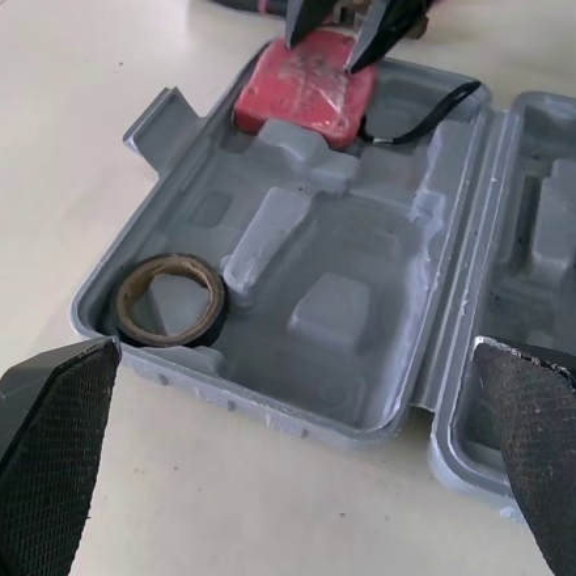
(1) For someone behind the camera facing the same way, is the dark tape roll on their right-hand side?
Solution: no
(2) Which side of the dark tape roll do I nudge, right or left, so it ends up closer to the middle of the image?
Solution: left
